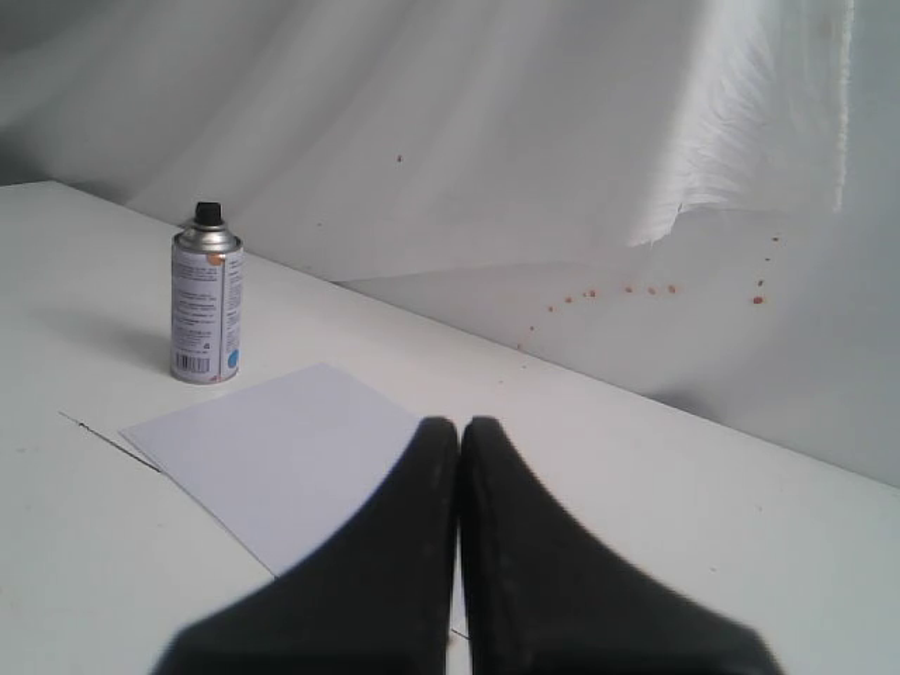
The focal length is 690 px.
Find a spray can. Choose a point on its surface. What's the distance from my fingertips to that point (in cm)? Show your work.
Where the fingertips would meet: at (457, 503), depth ≈ 12.0 cm
Spray can: at (206, 308), depth ≈ 59.9 cm
Forward = object depth - fingertip depth = 59.9 - 12.0 = 47.9 cm
Right of the fingertips ≈ -21.1 cm
Down from the fingertips ≈ -3.4 cm
Distance = √(forward² + right² + down²) = √(47.9² + (-21.1)² + (-3.4)²) = 52.5 cm
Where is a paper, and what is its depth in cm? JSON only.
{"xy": [283, 456], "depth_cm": 55.2}
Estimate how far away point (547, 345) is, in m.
0.784
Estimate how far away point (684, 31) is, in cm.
58.9
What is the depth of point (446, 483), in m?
0.092
